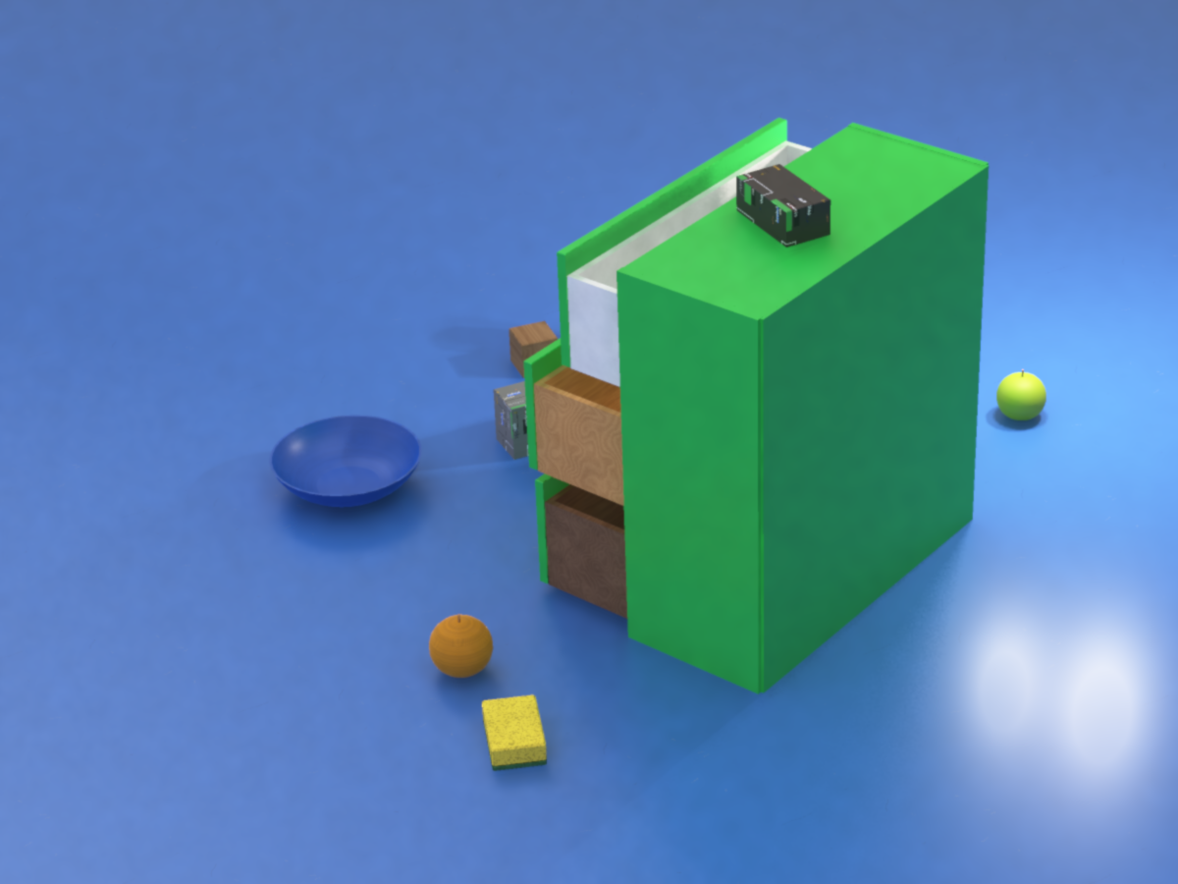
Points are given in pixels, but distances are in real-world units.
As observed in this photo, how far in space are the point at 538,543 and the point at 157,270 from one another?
3.357 ft

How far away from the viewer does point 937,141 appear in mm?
4392

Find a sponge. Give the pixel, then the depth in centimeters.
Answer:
[513,733], 309.9 centimeters

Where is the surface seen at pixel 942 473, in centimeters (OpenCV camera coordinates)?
(42.5, 3.8, 338.0)

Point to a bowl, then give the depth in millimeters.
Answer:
[346, 460], 3640 millimeters

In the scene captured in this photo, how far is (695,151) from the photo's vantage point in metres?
4.391

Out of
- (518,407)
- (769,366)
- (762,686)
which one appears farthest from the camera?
(518,407)

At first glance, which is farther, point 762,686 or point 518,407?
point 518,407

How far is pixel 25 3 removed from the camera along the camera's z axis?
499.1 centimetres

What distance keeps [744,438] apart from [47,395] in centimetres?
120.2

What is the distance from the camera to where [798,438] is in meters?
3.077

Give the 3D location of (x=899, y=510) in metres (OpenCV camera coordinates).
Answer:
(0.367, 0.081, 3.320)

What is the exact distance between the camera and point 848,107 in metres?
4.509

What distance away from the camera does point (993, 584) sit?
11.031 ft

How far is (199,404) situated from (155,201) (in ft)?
2.052

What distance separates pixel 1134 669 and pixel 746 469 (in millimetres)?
532

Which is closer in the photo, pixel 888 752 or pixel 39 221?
pixel 888 752

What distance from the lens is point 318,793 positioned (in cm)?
306.9

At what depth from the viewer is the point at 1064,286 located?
398.3 cm
